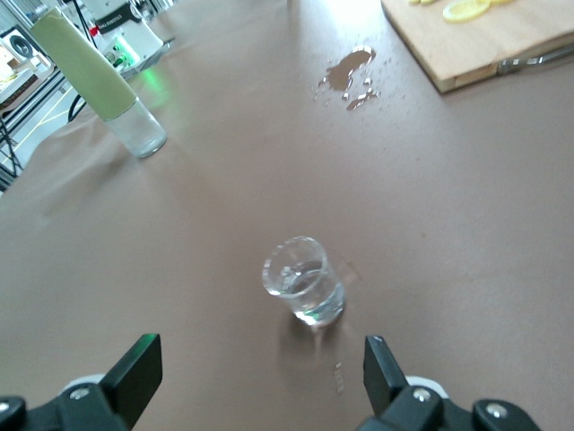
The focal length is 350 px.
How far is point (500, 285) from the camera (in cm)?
24.0
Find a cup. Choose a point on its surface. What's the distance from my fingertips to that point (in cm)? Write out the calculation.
Where the fingertips would meet: at (266, 343), depth ≈ 16.4 cm
Cup: at (300, 276), depth ≈ 28.1 cm
Forward = object depth - fingertip depth = 28.1 - 16.4 = 11.7 cm
Right of the fingertips ≈ 1.9 cm
Down from the fingertips ≈ -1.2 cm
Straight-line distance = √(forward² + right² + down²) = √(11.7² + 1.9² + (-1.2)²) = 11.9 cm
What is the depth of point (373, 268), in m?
0.288
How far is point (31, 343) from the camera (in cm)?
39.8
